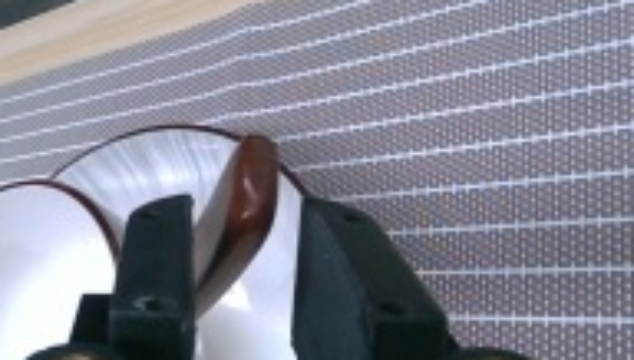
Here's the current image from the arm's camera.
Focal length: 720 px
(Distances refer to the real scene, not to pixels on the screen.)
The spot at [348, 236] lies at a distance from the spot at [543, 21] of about 6.2 inches.
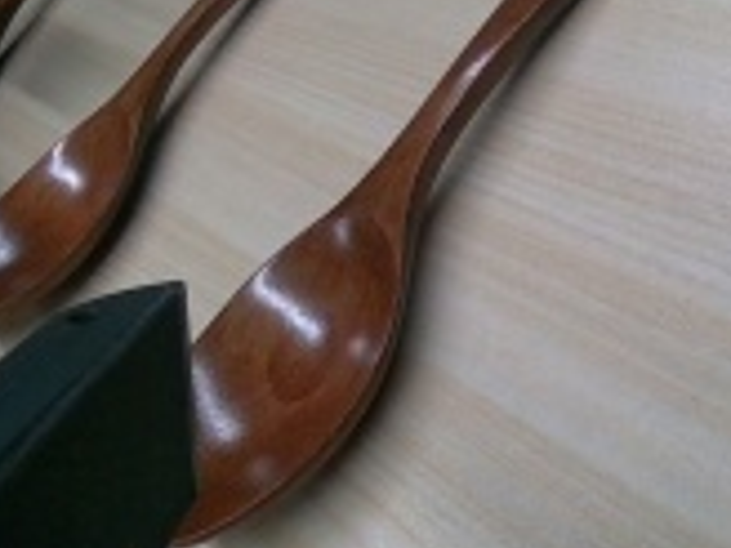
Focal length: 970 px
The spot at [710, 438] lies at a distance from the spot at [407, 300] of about 2.4 inches.
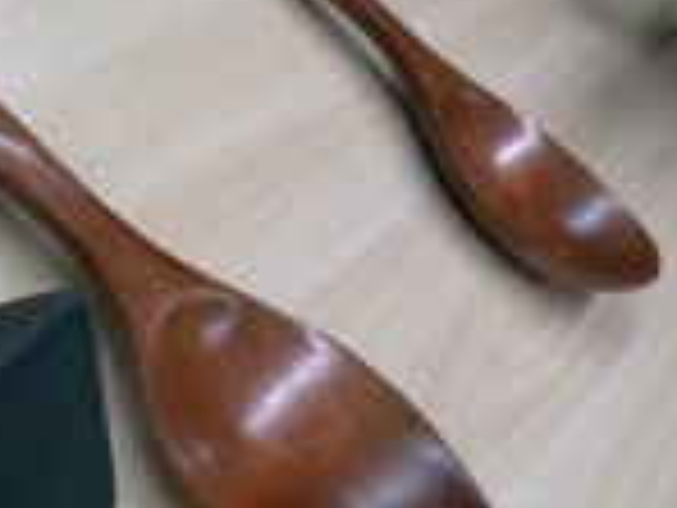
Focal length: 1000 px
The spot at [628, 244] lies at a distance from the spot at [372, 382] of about 3.7 inches.
